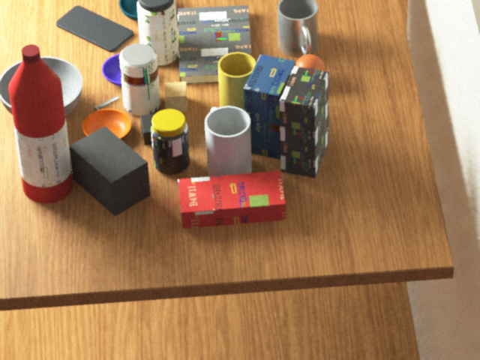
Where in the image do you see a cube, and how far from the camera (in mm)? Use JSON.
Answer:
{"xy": [175, 96], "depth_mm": 3656}

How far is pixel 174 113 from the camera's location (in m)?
3.521

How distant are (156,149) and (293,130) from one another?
0.243 meters

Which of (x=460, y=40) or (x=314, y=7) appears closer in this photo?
(x=460, y=40)

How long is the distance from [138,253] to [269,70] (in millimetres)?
397

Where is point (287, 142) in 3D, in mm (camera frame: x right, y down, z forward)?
(82, -64, 3510)

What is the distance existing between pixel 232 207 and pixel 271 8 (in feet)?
1.894

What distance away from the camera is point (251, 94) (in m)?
3.500

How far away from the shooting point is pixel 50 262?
3424mm

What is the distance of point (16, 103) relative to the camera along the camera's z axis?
3376 mm

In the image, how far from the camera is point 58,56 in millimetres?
3801

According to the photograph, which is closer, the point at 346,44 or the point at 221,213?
the point at 221,213

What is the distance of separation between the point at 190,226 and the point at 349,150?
0.333 meters

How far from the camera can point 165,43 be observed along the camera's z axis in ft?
12.246

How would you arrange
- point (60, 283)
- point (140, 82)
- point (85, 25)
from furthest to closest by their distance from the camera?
point (85, 25) → point (140, 82) → point (60, 283)

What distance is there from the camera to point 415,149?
3.596m

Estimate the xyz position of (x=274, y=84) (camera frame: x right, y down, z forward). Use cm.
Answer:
(5.9, -16.4, 350.1)

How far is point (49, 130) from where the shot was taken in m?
3.411
